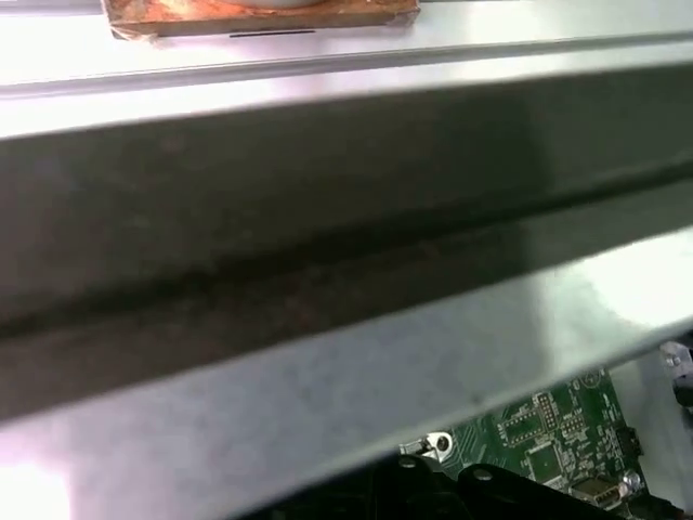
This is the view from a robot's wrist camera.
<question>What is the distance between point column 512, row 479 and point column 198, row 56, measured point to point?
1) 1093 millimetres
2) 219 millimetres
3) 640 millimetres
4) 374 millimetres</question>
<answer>2</answer>
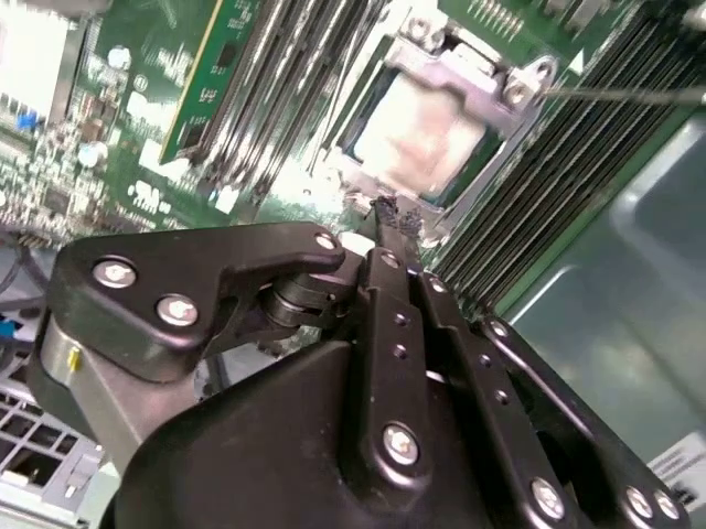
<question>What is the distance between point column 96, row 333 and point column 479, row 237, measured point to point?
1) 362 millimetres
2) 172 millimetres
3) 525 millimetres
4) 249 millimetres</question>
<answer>2</answer>
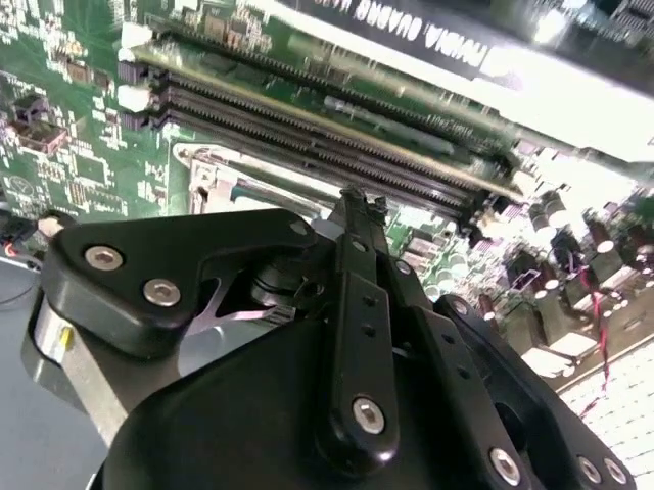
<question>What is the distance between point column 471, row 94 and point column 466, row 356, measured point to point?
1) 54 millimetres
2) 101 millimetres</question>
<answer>1</answer>
